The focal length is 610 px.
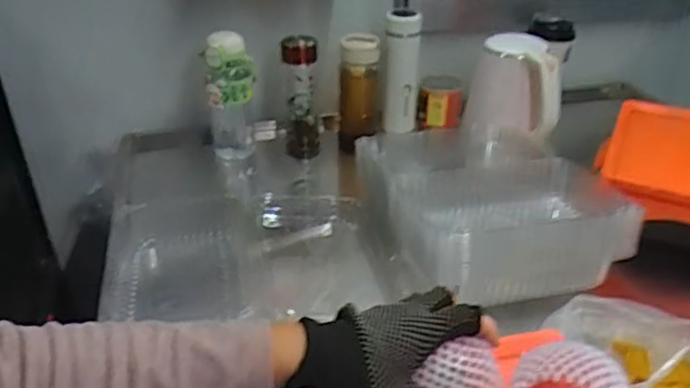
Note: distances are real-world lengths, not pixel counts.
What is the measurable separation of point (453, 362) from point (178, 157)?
0.892m

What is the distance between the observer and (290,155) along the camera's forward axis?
1.203m

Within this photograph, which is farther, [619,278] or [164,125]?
[164,125]

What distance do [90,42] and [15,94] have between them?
185mm

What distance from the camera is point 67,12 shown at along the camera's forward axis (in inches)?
43.65

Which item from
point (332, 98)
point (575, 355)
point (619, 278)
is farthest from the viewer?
point (332, 98)

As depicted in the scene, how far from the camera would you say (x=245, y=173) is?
3.666 feet

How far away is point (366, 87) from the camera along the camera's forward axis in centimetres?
112.2

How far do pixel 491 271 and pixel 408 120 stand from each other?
566 millimetres

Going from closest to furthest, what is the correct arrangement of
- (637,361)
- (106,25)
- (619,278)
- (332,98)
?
(637,361) → (619,278) → (106,25) → (332,98)

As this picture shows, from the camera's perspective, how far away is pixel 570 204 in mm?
851

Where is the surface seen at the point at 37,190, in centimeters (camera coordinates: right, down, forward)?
(-62.5, -0.8, 123.9)

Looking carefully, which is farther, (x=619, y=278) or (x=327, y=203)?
(x=327, y=203)

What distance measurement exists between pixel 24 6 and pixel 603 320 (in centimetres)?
107.5

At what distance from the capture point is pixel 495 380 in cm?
44.6

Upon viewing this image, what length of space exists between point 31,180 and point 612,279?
1.084m

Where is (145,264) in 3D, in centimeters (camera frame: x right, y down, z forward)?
(-28.6, 10.2, 87.6)

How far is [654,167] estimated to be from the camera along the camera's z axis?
0.985 meters

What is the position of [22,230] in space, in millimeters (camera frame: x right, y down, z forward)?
(-615, 69, 1164)

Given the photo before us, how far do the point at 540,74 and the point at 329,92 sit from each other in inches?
17.02

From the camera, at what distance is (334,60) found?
115.8cm

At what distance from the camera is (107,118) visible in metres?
1.198

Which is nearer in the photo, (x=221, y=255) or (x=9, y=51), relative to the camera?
(x=221, y=255)
